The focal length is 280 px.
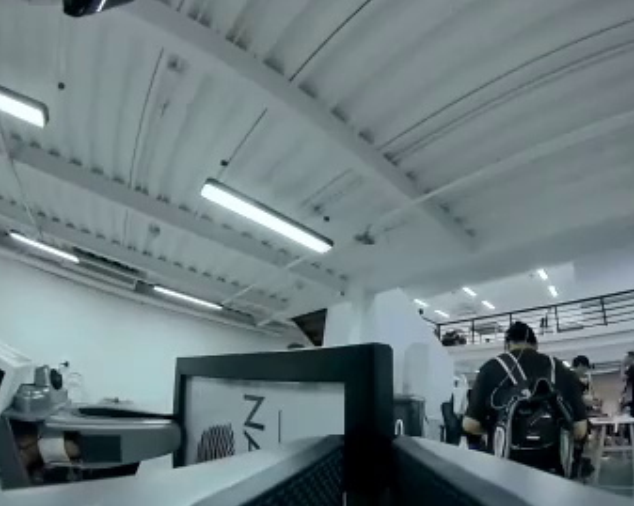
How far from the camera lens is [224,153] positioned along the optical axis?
87.23 inches

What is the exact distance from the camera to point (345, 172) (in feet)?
7.181

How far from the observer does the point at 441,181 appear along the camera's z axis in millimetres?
2057

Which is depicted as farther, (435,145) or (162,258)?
(162,258)

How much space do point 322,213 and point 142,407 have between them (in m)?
4.684

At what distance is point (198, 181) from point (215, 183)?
58.6 cm

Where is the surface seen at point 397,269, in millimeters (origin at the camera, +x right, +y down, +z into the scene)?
(924, 182, 3167)

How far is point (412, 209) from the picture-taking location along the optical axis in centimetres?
212.6

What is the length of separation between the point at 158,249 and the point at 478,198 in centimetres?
406.2

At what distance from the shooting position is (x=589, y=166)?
1482mm

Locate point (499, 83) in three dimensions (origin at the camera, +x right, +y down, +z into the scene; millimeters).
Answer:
(950, -988, 1291)

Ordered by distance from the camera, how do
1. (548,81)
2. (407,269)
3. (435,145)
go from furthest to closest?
(407,269) → (435,145) → (548,81)

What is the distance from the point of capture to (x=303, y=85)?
63.73 inches

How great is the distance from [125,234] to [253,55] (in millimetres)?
3250

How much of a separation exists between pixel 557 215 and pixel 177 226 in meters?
3.611

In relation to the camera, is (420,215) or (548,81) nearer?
(548,81)

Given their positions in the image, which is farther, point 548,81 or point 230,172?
point 230,172

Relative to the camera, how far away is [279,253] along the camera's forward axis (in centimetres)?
353.2

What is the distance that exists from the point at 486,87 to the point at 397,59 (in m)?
0.515

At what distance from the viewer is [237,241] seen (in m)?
3.271

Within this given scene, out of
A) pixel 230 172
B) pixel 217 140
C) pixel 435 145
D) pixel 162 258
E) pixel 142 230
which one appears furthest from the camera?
pixel 162 258

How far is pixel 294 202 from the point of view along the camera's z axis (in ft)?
8.620

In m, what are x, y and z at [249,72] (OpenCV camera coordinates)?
(-0.382, -0.962, 1.447)
